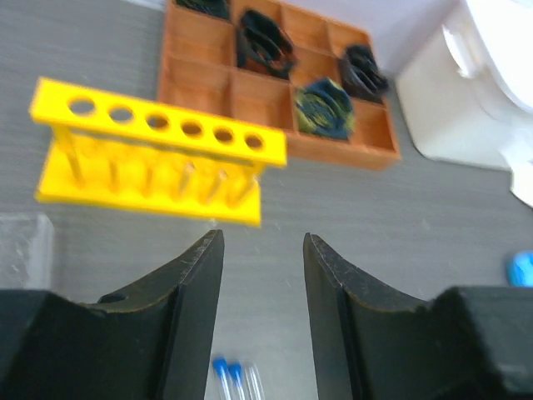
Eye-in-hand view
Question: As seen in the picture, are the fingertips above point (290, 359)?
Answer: Yep.

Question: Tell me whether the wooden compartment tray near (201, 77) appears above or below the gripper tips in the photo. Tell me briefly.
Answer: The wooden compartment tray near (201, 77) appears above the gripper tips in the photo.

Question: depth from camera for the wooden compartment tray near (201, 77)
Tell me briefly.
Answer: Maybe 426 mm.

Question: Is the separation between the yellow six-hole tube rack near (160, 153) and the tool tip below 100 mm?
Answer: nope

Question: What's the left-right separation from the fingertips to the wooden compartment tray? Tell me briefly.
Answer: 85 mm left.

